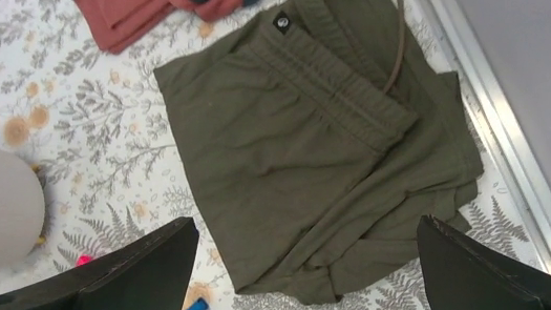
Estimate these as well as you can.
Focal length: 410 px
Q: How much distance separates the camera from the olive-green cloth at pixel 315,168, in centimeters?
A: 39.4
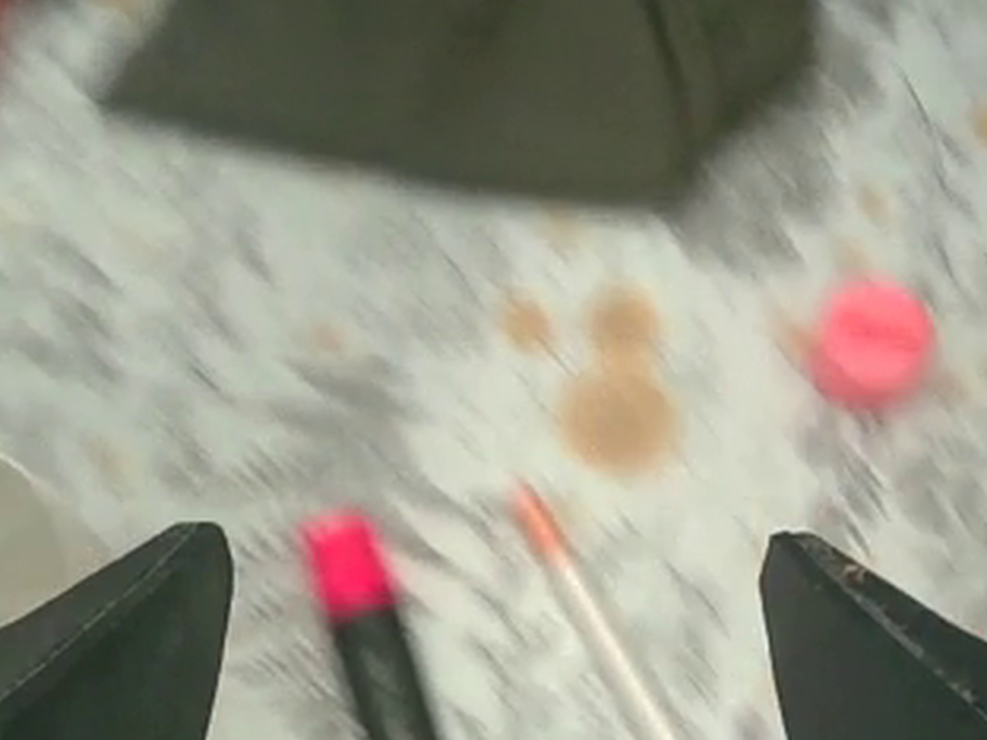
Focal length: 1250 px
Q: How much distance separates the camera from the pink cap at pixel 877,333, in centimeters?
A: 45.6
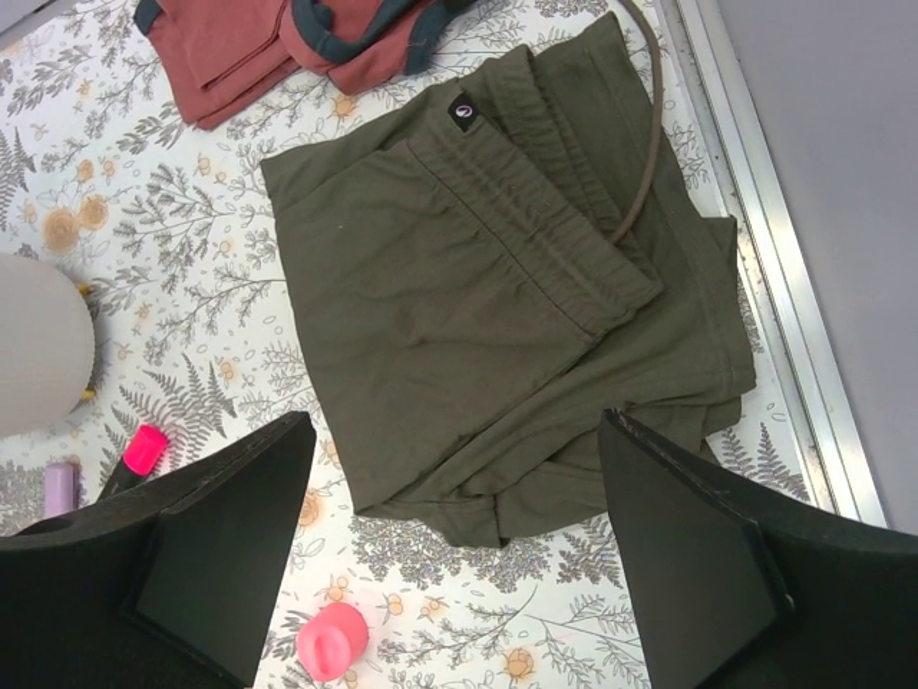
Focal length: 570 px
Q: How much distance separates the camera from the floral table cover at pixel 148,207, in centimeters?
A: 45.8
